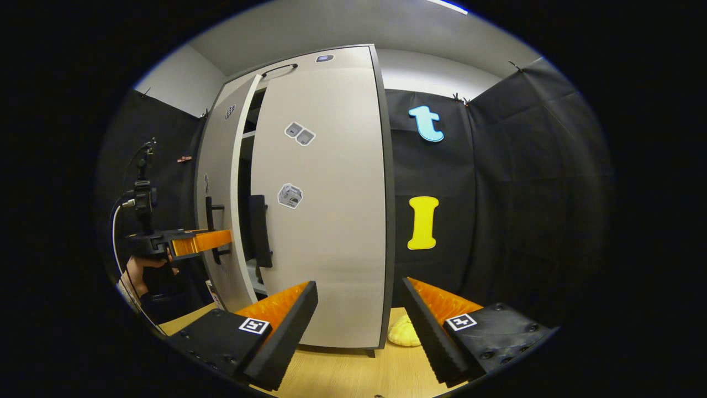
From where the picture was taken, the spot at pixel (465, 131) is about 0.931 m away.
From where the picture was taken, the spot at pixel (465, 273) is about 0.928 m away.
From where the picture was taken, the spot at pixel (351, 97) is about 0.292 m away.
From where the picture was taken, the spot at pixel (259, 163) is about 0.288 m away.
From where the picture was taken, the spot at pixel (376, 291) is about 0.307 m away.
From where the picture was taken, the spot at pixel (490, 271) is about 0.793 m away.
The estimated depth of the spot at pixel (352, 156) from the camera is 0.296 m.
